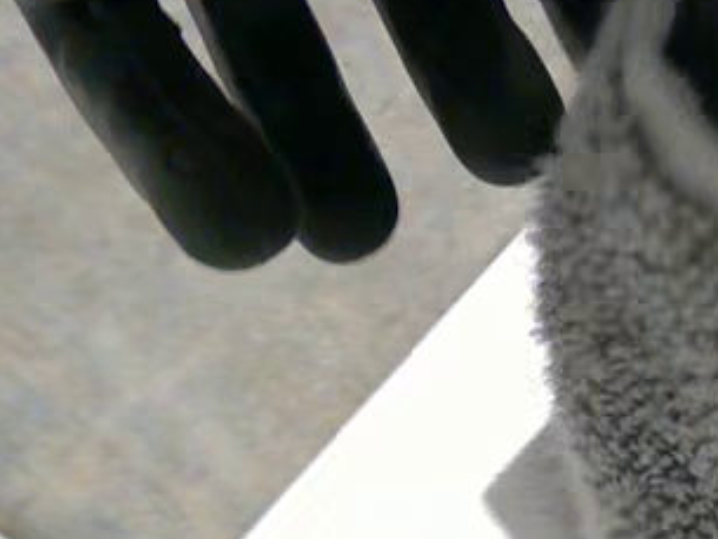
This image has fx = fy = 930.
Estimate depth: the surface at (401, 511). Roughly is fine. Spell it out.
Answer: fifty-two centimetres
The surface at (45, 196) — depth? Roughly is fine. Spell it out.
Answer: sixty-seven centimetres
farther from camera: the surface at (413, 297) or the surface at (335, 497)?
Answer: the surface at (413, 297)
